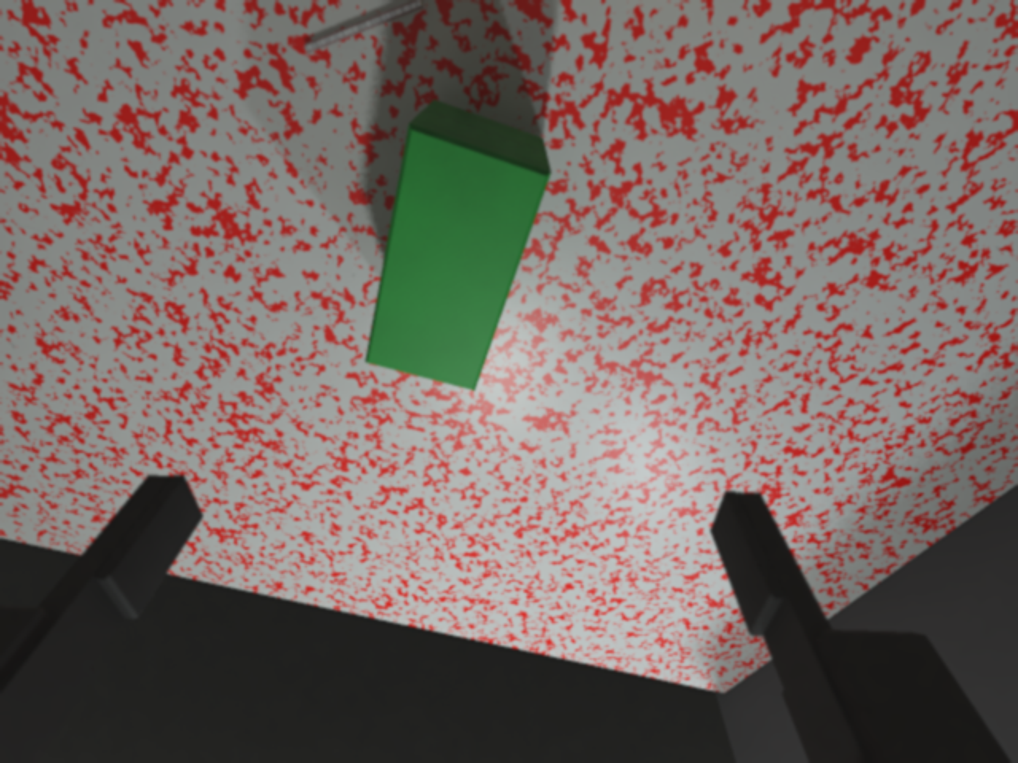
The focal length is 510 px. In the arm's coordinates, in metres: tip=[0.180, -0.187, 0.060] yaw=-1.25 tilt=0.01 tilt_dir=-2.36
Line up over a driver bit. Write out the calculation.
Driver bit: at (363, 26)
Where the gripper would land: (481, 293)
Error right in the picture ≈ -0.046 m
Error up in the picture ≈ 0.078 m
Picture right, in the arm's axes = (cos(yaw), sin(yaw)) = (cos(-1.25), sin(-1.25)) = (0.315, -0.949)
Picture up, in the arm's axes = (-sin(yaw), cos(yaw)) = (0.949, 0.315)
Move = error right × picture right + error up × picture up = -0.046 × (0.315, -0.949) + 0.078 × (0.949, 0.315) = (0.060, 0.068) m
Target = tip + move = (0.180, -0.187) + (0.060, 0.068) = (0.240, -0.119) m
Distance to move = √(0.060² + 0.068²) = 0.091 m
Lined up before moving (within 0.02 m)? 0.091 ≥ 0.02, so no
